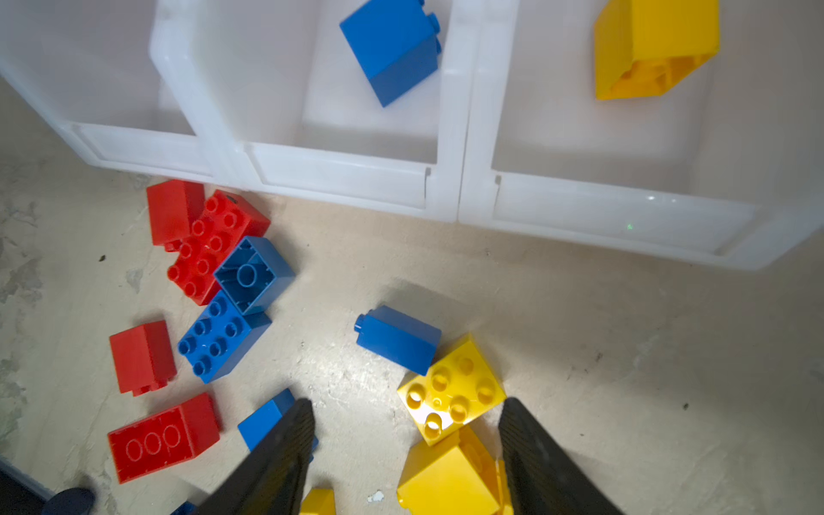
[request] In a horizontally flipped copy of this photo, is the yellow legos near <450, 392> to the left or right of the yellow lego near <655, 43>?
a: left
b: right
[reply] b
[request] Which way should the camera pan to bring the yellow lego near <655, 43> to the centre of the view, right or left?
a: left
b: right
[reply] b
